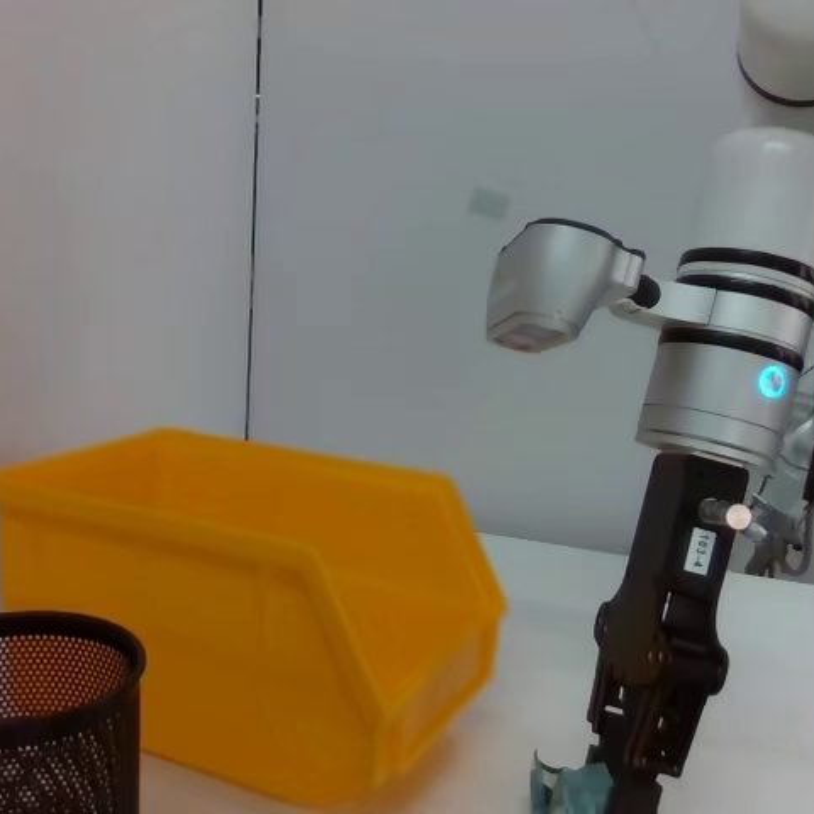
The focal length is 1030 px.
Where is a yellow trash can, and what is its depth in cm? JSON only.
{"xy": [250, 611], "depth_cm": 41.9}
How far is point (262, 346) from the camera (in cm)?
87.9
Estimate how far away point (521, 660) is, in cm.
59.1
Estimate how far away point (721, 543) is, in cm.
39.3
